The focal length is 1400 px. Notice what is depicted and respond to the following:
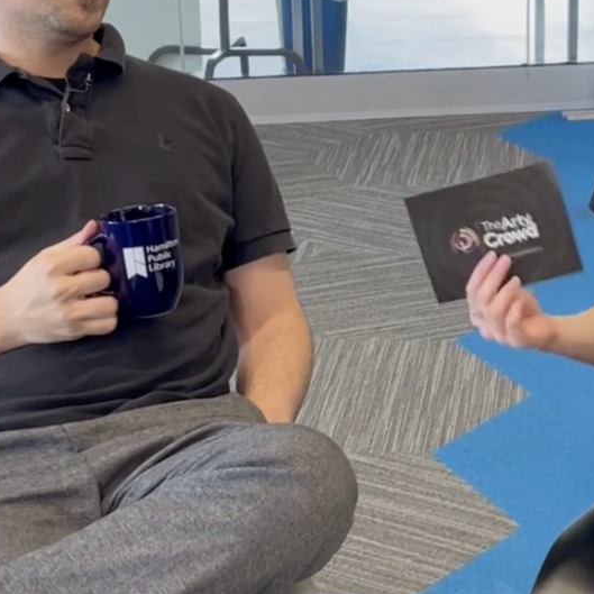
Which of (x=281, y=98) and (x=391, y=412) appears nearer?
(x=391, y=412)

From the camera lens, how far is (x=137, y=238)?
1.60 m

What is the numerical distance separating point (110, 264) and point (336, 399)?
1632 mm

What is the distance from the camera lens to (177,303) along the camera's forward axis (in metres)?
1.76

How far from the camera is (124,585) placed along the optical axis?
145 centimetres

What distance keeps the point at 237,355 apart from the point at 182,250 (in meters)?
0.18

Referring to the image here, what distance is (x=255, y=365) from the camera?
193 centimetres

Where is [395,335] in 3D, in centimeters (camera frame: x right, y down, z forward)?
(25, 10, 355)

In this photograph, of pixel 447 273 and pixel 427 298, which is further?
pixel 427 298

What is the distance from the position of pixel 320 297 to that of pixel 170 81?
1893 millimetres

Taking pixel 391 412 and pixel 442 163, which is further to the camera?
pixel 442 163

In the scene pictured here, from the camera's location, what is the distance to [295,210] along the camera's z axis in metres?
4.45

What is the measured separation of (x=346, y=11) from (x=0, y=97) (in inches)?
148

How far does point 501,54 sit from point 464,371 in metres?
2.54

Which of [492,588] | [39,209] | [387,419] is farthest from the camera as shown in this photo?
[387,419]

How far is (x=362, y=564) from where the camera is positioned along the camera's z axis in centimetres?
255

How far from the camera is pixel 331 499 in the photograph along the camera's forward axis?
1.60 metres

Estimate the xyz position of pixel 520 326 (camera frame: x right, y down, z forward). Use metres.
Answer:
(0.27, 0.03, 1.65)

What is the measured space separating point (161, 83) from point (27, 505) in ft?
2.05

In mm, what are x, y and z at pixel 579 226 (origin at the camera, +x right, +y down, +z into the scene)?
(840, -210, 4107)

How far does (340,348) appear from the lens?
3488mm

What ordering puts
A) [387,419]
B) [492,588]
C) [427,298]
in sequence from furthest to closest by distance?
[427,298]
[387,419]
[492,588]

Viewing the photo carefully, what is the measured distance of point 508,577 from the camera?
247 cm
